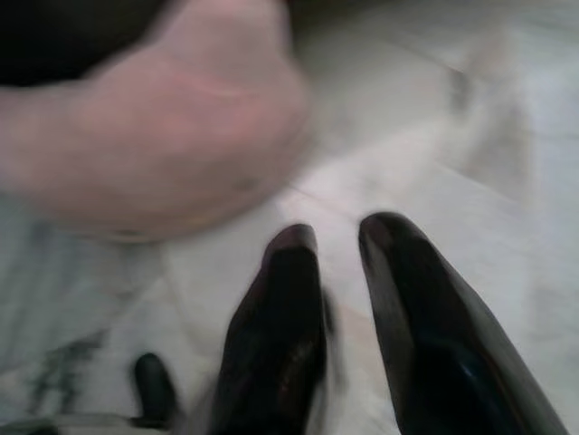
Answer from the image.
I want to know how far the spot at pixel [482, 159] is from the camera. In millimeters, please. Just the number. 633
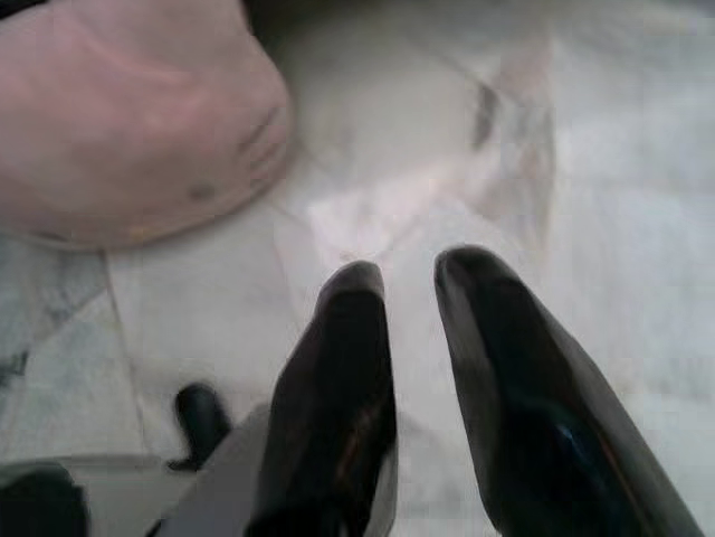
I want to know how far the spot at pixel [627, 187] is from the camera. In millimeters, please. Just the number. 631
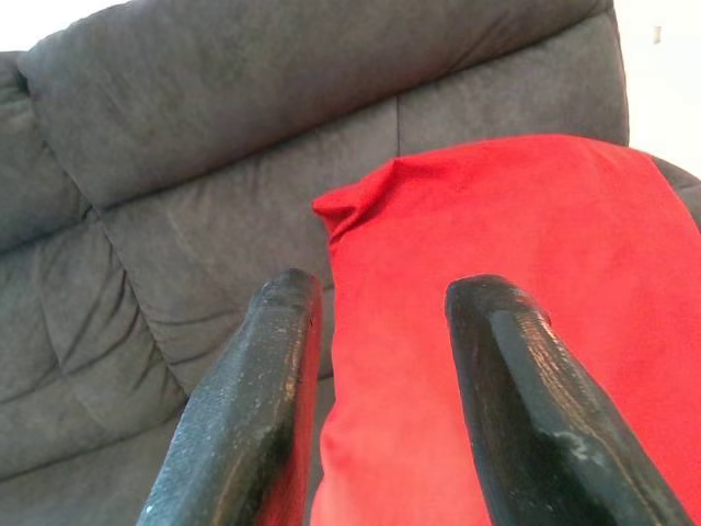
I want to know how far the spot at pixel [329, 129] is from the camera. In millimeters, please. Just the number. 523
